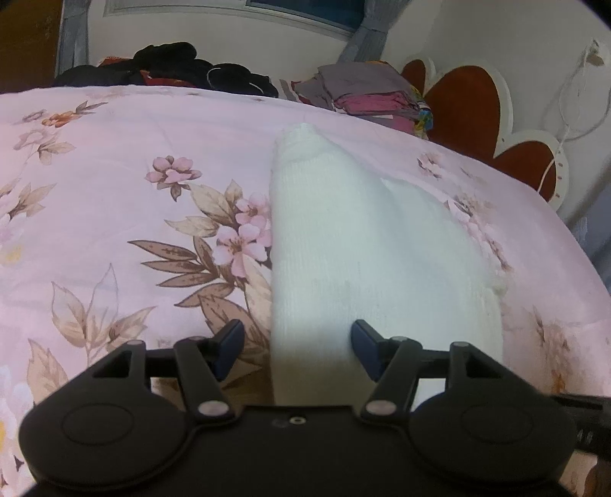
Length of the straight line joining the spot at pixel (242, 52) and the spot at pixel (530, 276)? In m, please. Round it. Format: JSON
Answer:
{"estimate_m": 1.83}
Depth of the spot at pixel (423, 239) from the viewer? In m, please. Round it. Format: JSON
Answer:
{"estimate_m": 0.22}
What distance is the spot at pixel (195, 201) from the camera at? In m, please. Round it. Format: JSON
Answer:
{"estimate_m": 0.21}
Distance, the spot at pixel (56, 221) to the spot at pixel (195, 201)? In m, please. Round it. Format: JSON
Answer:
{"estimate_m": 0.12}
Tell me how far into the scene the spot at pixel (530, 276) sits, measured from the camera. In m, please. Round it. Format: JSON
Answer:
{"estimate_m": 0.32}
The spot at pixel (56, 221) or the spot at pixel (242, 52), which one's closer? Format: JSON
Answer:
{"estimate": "spot at pixel (56, 221)"}
What is the distance between the camera and the spot at pixel (199, 289)? In m, please. Round it. Format: JSON
Answer:
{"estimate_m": 0.16}
